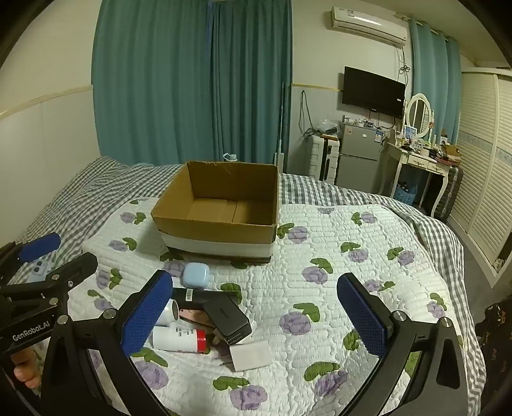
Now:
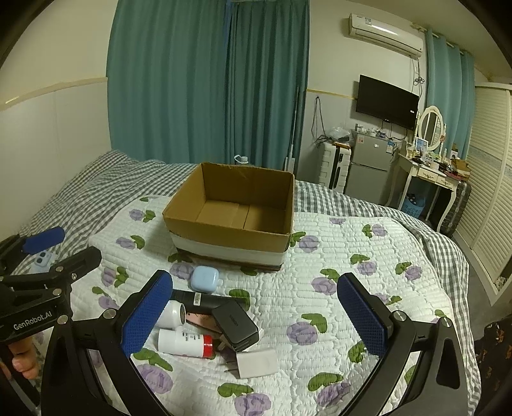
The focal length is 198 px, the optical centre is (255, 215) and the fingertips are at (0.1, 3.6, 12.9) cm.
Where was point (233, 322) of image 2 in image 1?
[223, 315]
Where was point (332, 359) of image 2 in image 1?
[327, 348]
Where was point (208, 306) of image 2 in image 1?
[199, 301]
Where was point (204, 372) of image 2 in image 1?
[199, 367]
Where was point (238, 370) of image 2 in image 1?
[233, 363]
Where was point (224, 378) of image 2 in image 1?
[219, 371]
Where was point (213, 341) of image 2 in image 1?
[206, 335]
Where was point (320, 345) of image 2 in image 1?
[314, 334]
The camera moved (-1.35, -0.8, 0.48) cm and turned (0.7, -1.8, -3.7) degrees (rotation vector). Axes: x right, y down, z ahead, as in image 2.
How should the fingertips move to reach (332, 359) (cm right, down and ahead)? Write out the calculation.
Same point in image 1: (327, 348)
Lens distortion: too large to triangulate
Depth by eye: about 21.6 cm
Right of the camera: about 11.2 cm
Down from the camera: about 21.1 cm
From the fingertips = (right, down, depth) - fingertips = (11.2, 21.1, 21.6) - (0.1, 3.6, 12.9) = (11.1, 17.5, 8.7) cm
Is that point where the fingertips would close? no
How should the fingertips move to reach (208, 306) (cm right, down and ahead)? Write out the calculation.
Same point in image 1: (199, 301)
Lens distortion: too large to triangulate
Depth by eye: about 28.0 cm
Right of the camera: about -7.4 cm
Down from the camera: about 14.2 cm
From the fingertips = (right, down, depth) - fingertips = (-7.4, 14.2, 28.0) - (0.1, 3.6, 12.9) = (-7.5, 10.6, 15.1) cm
Is that point where the fingertips would close? no
